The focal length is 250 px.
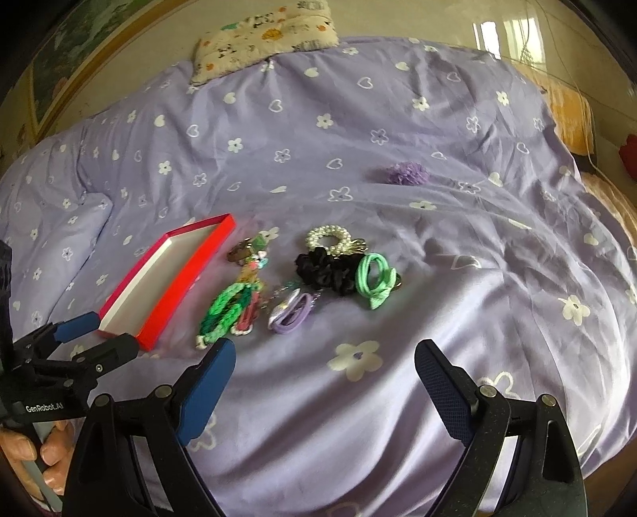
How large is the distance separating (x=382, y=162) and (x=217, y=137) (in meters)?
0.441

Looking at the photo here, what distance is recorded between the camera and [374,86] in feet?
1.524

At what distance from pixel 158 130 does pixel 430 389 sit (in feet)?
2.735

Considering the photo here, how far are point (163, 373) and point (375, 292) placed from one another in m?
0.216

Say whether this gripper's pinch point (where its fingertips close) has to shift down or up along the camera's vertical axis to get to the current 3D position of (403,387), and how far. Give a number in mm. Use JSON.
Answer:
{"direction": "down", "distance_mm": 43}

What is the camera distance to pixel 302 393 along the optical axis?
0.540 ft

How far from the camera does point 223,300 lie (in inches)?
9.78

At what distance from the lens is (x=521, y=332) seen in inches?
6.29

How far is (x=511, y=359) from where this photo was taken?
148 mm

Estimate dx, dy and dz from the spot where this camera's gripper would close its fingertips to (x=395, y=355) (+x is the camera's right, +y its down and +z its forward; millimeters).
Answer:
(53, 26, 43)

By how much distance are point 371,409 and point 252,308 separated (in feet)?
0.535

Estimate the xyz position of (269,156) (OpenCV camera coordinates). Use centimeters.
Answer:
(-13.8, -29.7, 56.9)

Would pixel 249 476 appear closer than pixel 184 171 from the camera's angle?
Yes

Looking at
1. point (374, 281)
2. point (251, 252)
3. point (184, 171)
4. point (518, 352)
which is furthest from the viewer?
point (184, 171)

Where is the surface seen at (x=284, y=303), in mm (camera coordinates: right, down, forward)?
(-38, 30, 235)

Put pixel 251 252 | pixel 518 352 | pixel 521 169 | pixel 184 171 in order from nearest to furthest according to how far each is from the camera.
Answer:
pixel 518 352
pixel 251 252
pixel 521 169
pixel 184 171

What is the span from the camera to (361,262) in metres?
0.239

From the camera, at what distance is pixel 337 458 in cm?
12.7

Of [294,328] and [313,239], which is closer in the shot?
[294,328]

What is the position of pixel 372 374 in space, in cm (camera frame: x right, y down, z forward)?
(3.6, 7.4, 16.5)

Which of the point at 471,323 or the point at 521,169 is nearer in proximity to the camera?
the point at 471,323

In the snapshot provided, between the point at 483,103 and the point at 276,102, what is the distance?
21.24 inches

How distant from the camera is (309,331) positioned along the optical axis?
0.720 ft

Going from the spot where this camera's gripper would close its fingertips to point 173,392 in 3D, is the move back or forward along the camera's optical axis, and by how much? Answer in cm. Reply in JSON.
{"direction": "back", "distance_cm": 6.3}

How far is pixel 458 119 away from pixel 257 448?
2.251 feet

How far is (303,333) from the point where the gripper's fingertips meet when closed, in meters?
0.093

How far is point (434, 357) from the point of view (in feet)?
0.296
